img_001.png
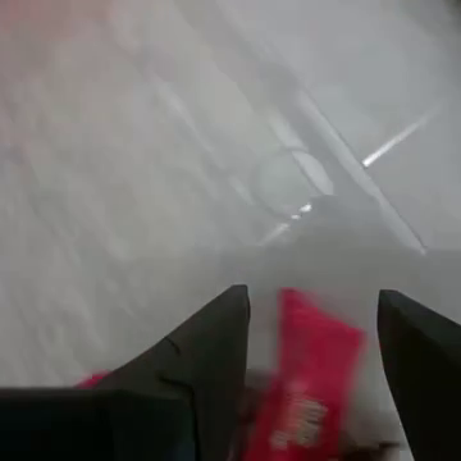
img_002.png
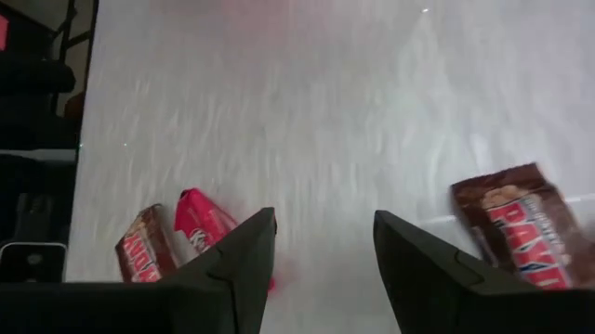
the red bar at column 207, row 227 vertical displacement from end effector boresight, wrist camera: 1.7 inches down
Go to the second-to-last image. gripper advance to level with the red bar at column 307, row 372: 1.1 inches
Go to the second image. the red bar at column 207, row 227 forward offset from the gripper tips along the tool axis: 2.4 inches
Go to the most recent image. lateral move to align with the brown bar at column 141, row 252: 4.4 inches left
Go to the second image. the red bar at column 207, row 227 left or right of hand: Left
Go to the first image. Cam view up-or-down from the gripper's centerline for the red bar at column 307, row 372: Down
